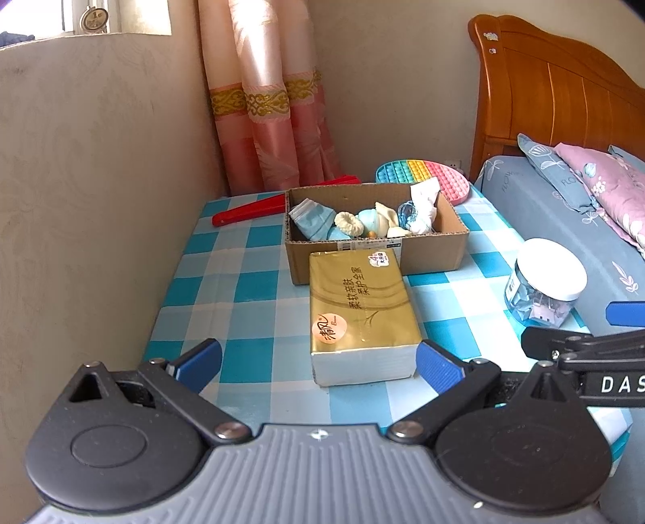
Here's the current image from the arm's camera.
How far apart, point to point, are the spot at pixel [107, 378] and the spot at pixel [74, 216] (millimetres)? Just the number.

229

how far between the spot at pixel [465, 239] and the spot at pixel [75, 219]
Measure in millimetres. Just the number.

434

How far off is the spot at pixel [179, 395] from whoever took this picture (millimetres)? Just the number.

72

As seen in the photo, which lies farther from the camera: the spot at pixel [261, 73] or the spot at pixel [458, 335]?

spot at pixel [261, 73]

